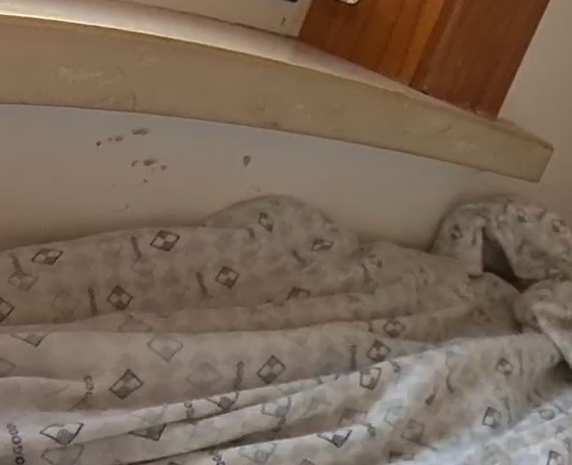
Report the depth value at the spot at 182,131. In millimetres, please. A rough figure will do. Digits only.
282
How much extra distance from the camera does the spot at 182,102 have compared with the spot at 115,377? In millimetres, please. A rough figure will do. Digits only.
34
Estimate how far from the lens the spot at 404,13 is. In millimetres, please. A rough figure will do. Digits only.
348
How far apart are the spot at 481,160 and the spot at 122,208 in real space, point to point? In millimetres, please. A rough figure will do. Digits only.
198
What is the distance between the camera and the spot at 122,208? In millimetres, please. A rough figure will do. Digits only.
277
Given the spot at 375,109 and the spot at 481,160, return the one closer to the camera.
spot at 375,109
